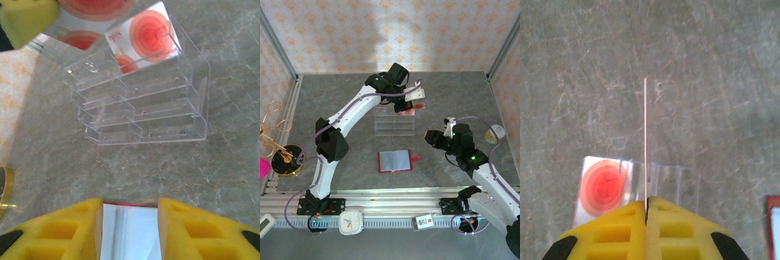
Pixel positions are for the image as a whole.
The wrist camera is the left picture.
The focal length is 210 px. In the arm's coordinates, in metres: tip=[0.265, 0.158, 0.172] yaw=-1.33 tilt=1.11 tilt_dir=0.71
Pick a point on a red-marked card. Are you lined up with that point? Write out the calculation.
Red-marked card: pixel (144, 38)
Where the gripper would land if lowered straight down: (243, 221)
Offset right in the image ≈ -0.032 m
Offset up in the image ≈ 0.184 m
Image right, in the arm's axes = (cos(yaw), sin(yaw)) = (cos(-1.33), sin(-1.33)) = (0.238, -0.971)
Image up, in the arm's axes = (-sin(yaw), cos(yaw)) = (0.971, 0.238)
Move = offset right × image right + offset up × image up = -0.032 × (0.238, -0.971) + 0.184 × (0.971, 0.238) = (0.171, 0.075) m
Target = tip + move = (0.265, 0.158) + (0.171, 0.075) = (0.436, 0.233) m
Length of the move = √(0.171² + 0.075²) = 0.187 m
Lined up (within 0.02 m)? 0.187 ≥ 0.02, so no
